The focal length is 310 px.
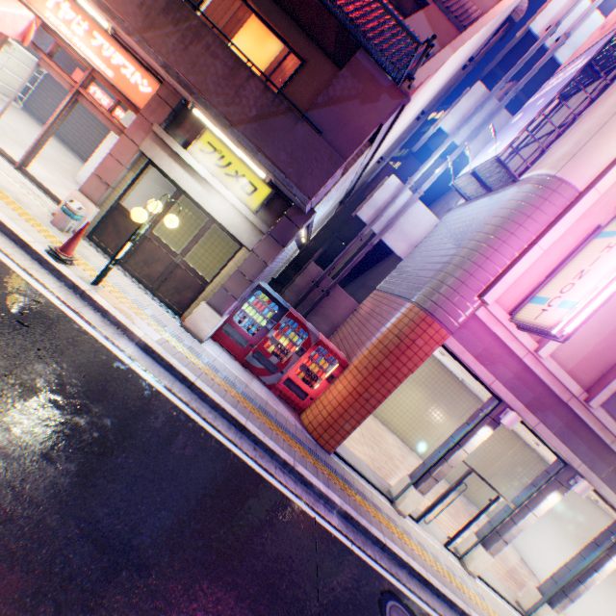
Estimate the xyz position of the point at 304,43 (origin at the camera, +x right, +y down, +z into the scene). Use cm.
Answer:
(-8, -632, 736)

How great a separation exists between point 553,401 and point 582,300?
3.57m

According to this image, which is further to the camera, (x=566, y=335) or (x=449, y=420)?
(x=449, y=420)

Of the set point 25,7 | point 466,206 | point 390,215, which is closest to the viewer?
point 25,7

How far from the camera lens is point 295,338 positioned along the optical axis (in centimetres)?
866

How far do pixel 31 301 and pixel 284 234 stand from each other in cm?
499

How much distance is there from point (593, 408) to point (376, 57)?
9.76m

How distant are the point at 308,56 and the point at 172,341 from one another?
7.46 m

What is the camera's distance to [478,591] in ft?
27.7

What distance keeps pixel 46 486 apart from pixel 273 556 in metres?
3.20

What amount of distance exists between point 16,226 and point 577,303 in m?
11.1

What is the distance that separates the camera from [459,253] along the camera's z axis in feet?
27.0

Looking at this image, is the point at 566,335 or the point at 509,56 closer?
the point at 566,335

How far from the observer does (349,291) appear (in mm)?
17062

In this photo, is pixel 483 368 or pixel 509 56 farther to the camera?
pixel 509 56

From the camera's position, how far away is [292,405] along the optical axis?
8781 millimetres

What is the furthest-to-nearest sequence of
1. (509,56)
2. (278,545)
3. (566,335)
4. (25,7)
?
(509,56) → (25,7) → (566,335) → (278,545)

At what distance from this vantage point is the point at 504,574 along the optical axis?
37.2 feet

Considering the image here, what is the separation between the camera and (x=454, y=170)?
48.1 feet

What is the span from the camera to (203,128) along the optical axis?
7.38m

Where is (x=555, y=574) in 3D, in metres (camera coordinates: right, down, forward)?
(7.71, 8.28, 9.59)

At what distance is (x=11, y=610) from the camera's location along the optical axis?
2375mm

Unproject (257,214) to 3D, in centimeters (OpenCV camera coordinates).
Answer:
(-126, -233, 766)
